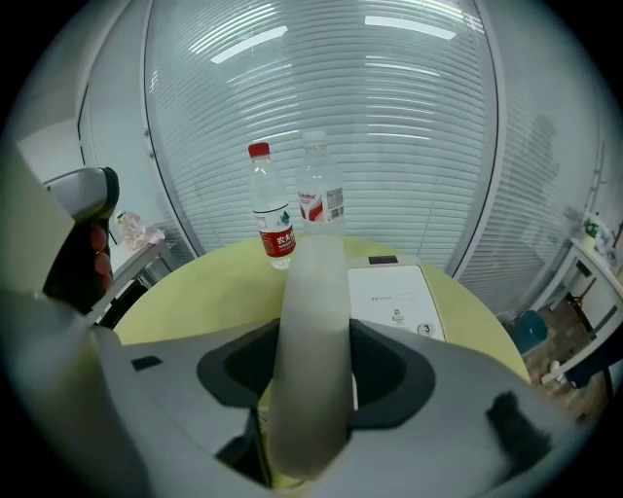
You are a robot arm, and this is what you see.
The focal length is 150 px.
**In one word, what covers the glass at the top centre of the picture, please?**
Blinds

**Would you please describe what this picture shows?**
A wide-angle gripper view shows two clear plastic bottles and a flat white object on a round yellow-green table, with closed white blinds behind.

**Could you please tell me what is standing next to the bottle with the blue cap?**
There is no bottle with a blue cap in view; the coloured cap on the bottle at the left is red.

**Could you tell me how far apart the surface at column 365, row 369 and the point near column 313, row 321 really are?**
0.049 metres

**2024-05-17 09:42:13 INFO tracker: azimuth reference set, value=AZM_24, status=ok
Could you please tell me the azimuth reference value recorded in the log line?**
The recorded azimuth reference value is AZM_24.

